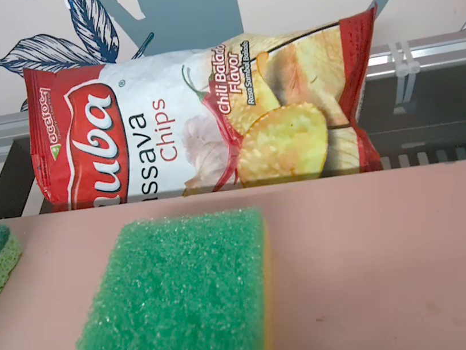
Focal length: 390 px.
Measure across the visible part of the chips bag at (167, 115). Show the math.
True size ≈ 25.7 cm
Endpoints: (30, 134), (362, 90)
Size in pixels = √((362 - 30)² + (134 - 90)²) = 335 px
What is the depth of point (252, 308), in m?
0.14
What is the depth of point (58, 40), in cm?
35.9
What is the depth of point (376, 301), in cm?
15.1
